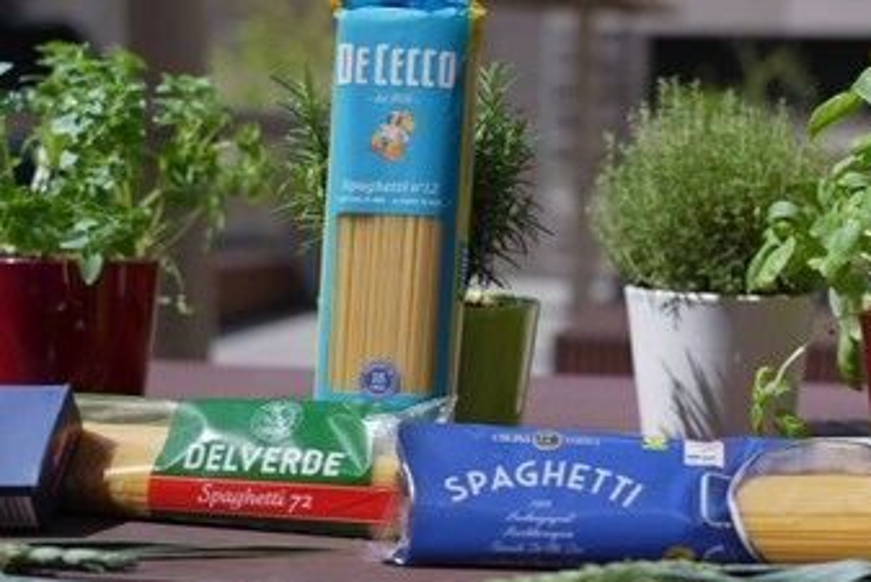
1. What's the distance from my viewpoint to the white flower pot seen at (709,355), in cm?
127.1
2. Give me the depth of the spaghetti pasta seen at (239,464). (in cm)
108.5
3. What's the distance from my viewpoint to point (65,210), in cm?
126.6
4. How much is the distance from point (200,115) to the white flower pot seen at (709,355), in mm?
379
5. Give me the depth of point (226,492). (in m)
1.081
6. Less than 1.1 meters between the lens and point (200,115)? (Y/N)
N
